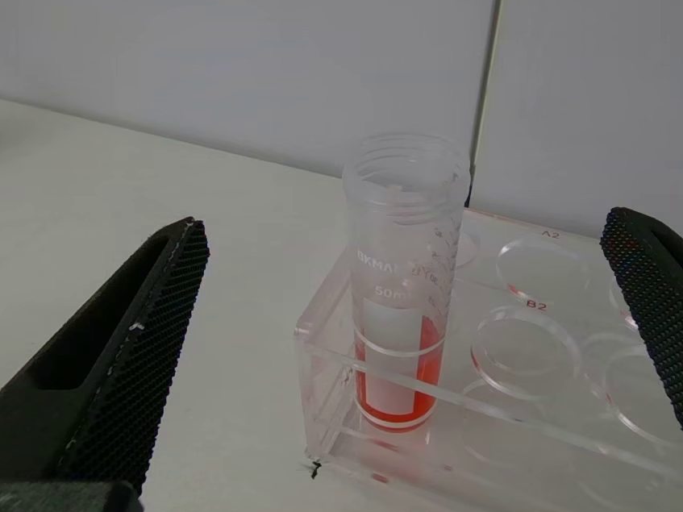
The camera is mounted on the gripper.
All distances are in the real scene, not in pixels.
The straight-line distance between point <481, 97> and point <43, 227> is 254mm.
Of point <288, 156> and point <268, 20>, the more remote from the camera is point <288, 156>.
The z-distance from the camera to point <275, 301> is 259mm.
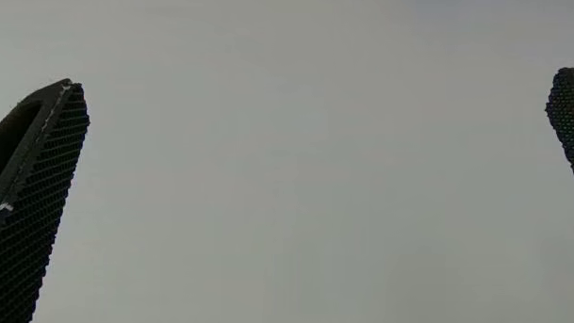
The straight-line distance between point <461, 133> and point <343, 318> is 135mm.
Of point <13, 243> and point <343, 318>, the more remote from the camera is point <343, 318>.
The z-distance from the camera to point <571, 281> is 263mm.
